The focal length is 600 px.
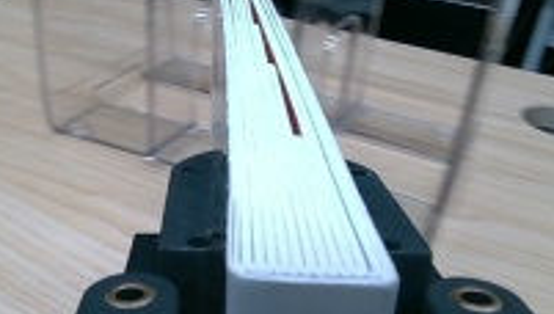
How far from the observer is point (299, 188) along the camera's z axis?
0.083 metres

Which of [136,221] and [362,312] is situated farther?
[136,221]

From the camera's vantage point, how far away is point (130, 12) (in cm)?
41.2

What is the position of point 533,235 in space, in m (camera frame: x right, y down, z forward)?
(0.130, 0.041, 0.319)

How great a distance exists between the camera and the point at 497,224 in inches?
12.76

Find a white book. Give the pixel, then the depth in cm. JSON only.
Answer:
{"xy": [296, 196], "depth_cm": 8.1}

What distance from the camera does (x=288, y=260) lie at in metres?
0.068

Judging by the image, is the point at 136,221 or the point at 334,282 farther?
the point at 136,221

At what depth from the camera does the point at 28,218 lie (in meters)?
0.295

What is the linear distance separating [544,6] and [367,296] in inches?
70.26

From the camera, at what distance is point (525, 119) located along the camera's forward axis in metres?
0.435

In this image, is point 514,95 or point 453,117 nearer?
point 453,117

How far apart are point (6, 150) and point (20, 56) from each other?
0.489 feet

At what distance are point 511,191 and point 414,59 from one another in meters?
0.196

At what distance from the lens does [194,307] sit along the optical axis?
7.8 cm

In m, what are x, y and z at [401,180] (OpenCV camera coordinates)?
(0.071, 0.014, 0.354)

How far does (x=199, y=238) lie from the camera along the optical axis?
8.0 centimetres

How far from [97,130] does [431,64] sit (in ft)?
0.936
